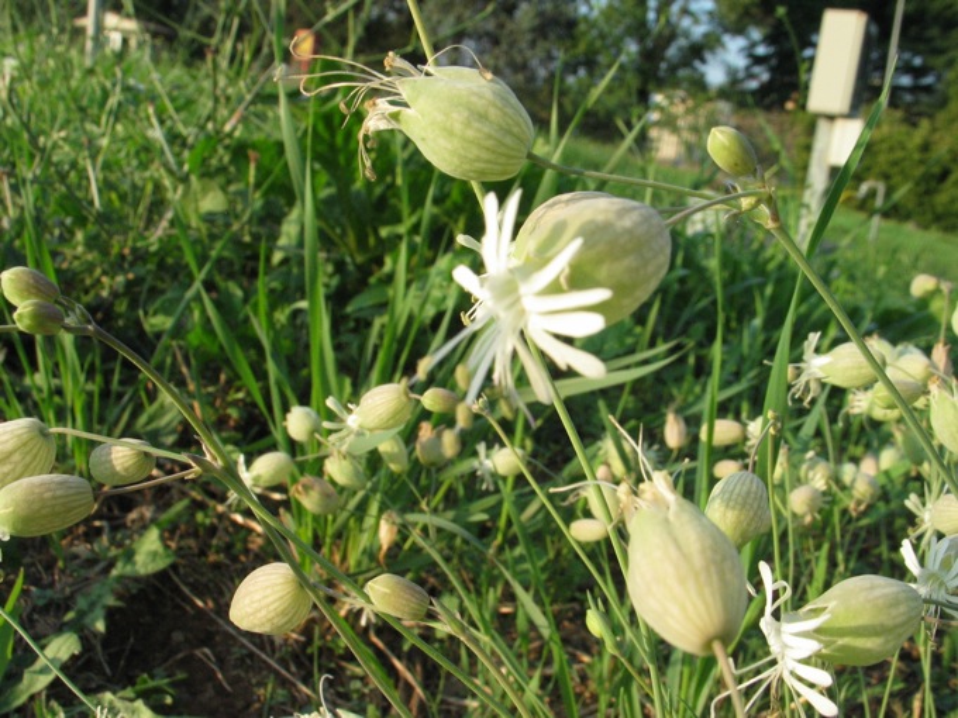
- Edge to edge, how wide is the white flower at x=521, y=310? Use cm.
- 1.9 centimeters.
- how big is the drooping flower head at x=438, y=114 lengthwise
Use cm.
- 2.5 centimeters.
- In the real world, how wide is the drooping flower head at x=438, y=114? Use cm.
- 1.0 centimeters.
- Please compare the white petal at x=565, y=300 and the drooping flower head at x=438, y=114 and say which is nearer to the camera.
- The white petal.
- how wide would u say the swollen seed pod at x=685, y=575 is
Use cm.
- 1.0 centimeters.
